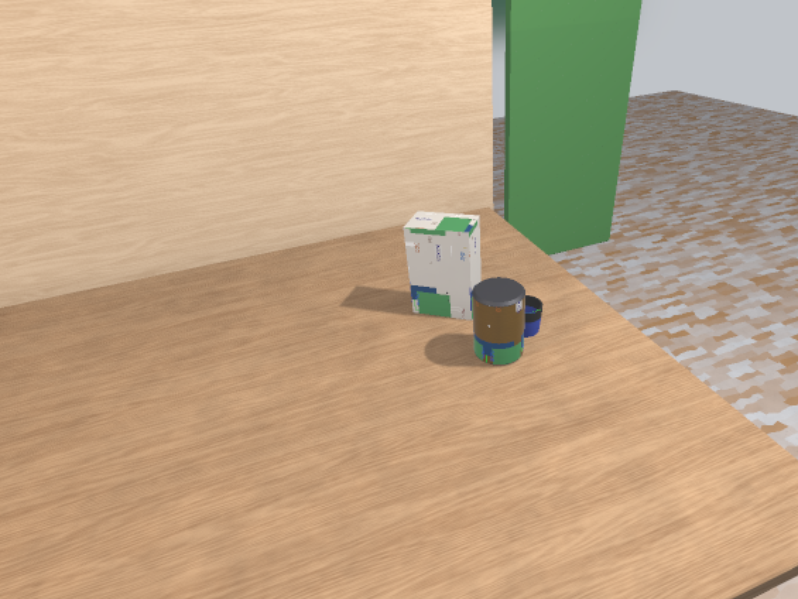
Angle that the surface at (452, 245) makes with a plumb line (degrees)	0 deg
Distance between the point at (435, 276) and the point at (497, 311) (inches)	6 inches
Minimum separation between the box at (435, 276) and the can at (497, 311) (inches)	2 inches
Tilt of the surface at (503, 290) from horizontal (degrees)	0 deg
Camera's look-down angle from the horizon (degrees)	32 deg
